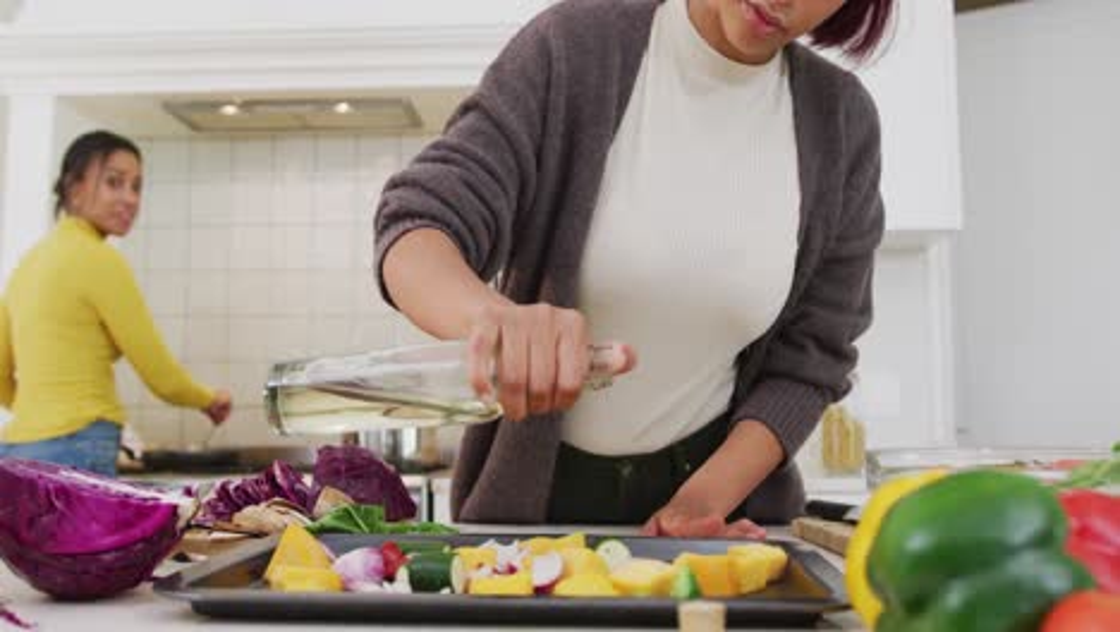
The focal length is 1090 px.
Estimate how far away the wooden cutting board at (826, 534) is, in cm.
90.0
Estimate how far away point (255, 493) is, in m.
0.943
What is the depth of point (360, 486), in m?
1.020
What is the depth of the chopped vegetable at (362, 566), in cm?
63.4
